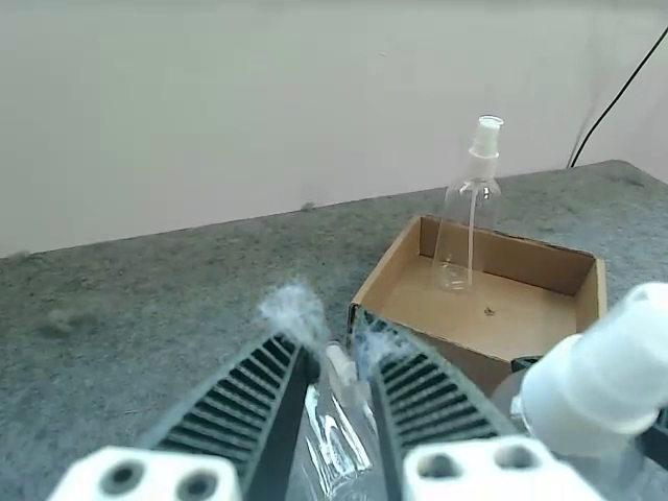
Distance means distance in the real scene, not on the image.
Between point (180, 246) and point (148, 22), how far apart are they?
19.1 centimetres

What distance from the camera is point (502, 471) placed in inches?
2.85

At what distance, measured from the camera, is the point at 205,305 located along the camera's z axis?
372mm

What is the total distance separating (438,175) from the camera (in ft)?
1.839

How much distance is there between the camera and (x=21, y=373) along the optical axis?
0.304 m

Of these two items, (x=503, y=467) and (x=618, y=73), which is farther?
(x=618, y=73)

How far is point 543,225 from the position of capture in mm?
507

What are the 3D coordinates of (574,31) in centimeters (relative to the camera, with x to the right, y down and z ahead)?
(27.0, -24.3, 52.8)

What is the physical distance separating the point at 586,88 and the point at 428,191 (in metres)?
0.229

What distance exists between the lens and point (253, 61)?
417mm

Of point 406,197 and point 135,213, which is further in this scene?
point 406,197

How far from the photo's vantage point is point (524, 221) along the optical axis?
20.29 inches

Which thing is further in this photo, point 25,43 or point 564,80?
point 564,80

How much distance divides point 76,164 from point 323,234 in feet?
0.746

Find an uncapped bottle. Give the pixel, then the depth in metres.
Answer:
(334, 439), 0.270 metres

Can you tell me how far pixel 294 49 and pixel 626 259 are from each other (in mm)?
370

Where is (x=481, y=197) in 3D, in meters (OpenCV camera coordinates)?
(0.114, -0.040, 0.362)

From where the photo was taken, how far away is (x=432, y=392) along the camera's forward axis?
91 millimetres
